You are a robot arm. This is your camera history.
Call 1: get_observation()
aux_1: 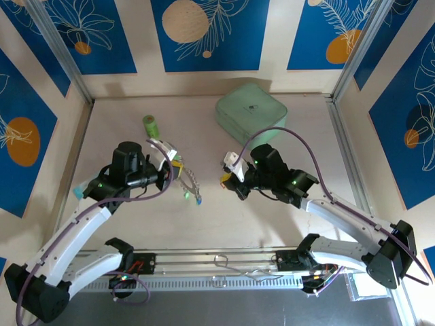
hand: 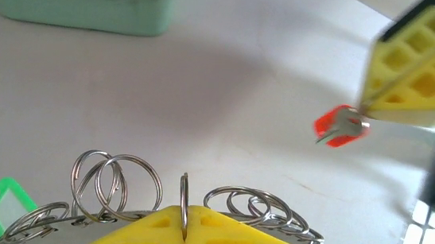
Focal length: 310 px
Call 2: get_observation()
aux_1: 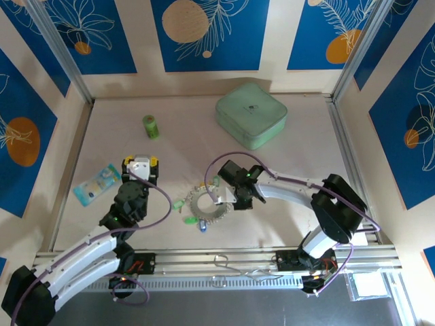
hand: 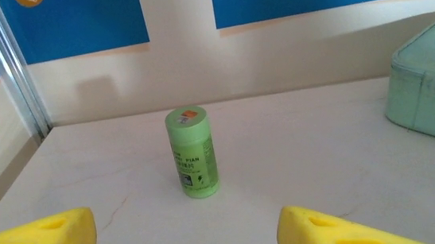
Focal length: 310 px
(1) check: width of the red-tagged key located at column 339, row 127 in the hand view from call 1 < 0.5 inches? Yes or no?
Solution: no
